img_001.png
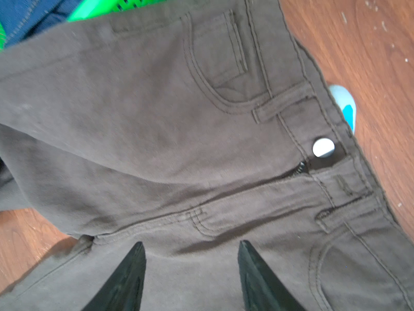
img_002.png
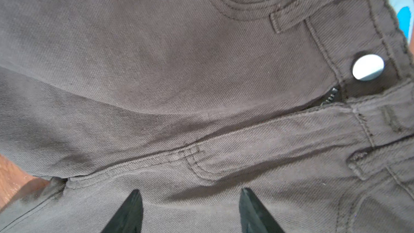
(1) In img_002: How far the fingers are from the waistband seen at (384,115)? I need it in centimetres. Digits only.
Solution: 13.7
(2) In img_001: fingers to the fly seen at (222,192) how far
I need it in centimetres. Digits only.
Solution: 10.2
